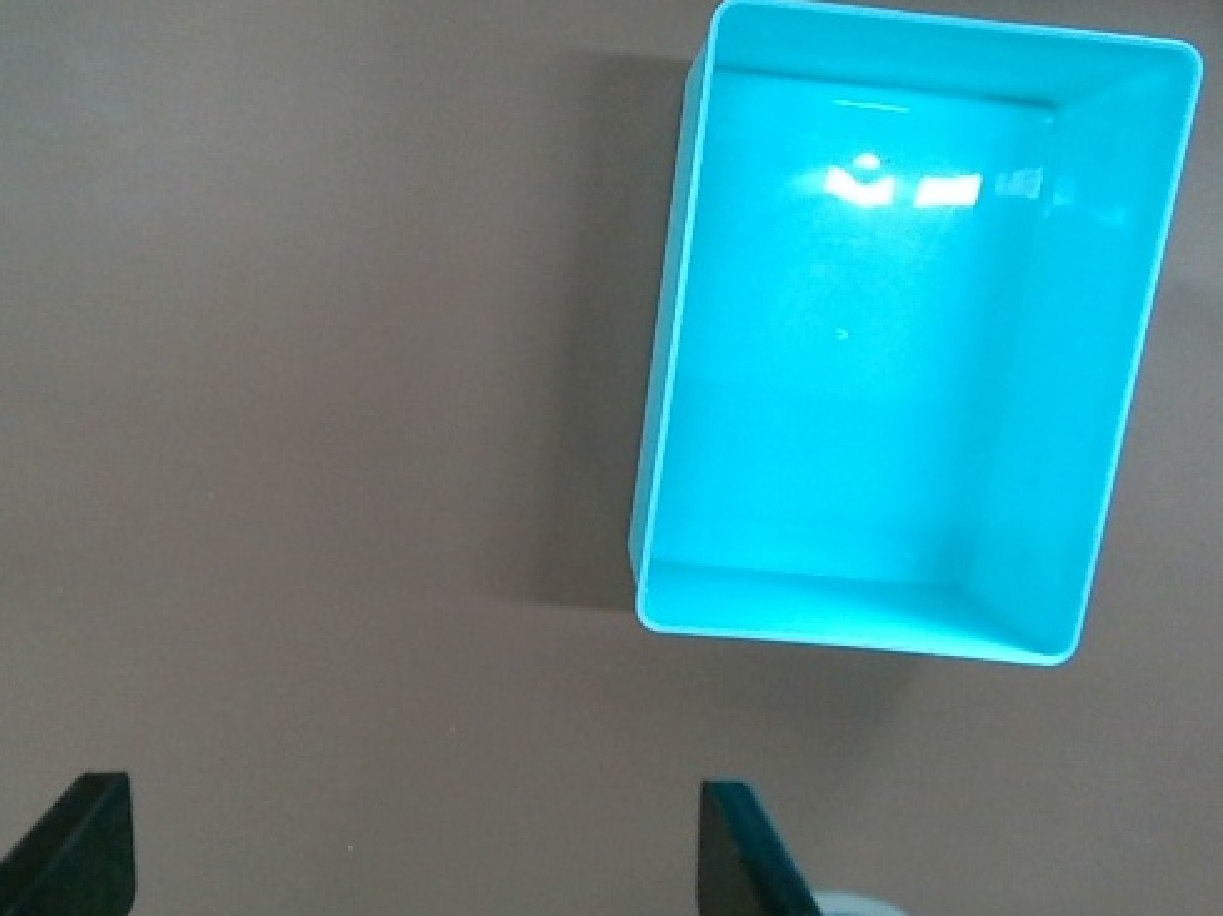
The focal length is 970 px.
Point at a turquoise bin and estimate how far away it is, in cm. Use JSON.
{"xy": [924, 201], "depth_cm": 57.2}
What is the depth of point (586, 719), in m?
0.631
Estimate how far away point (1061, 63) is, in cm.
49.2
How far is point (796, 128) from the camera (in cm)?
56.5
